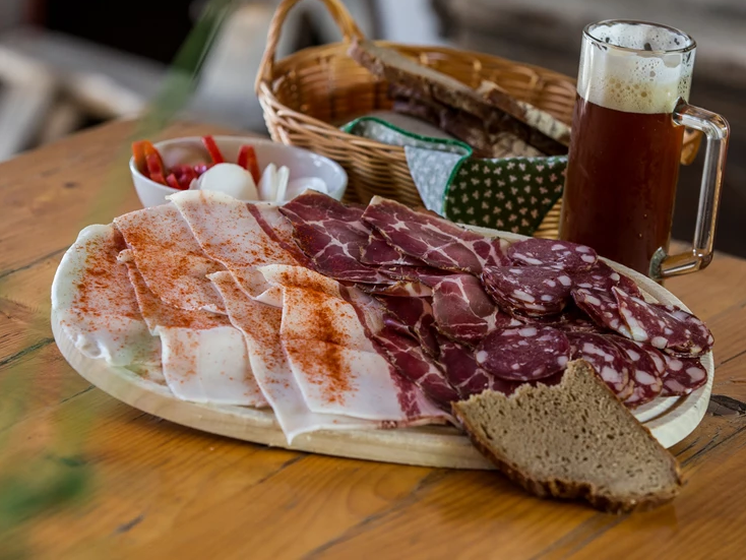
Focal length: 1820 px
distance from camera to the slice of dark rye bread at x=571, y=442 (metres) = 1.010
the wooden platter at x=329, y=441 distance from pixel x=317, y=271 (metres) = 0.144
pixel x=274, y=214 depth from viewpoint (metres) = 1.187
farther item, the wicker basket at x=358, y=94 vs the green polka dot cloth at x=473, y=179 = wicker basket
range the wicker basket at x=358, y=94 to the green polka dot cloth at x=473, y=179 (metres) = 0.232
depth to the glass beer mug at x=637, y=148 (metres) = 1.170
depth of pixel x=677, y=51 (metres) = 1.150
the wooden platter at x=329, y=441 camera range (metres) = 1.013
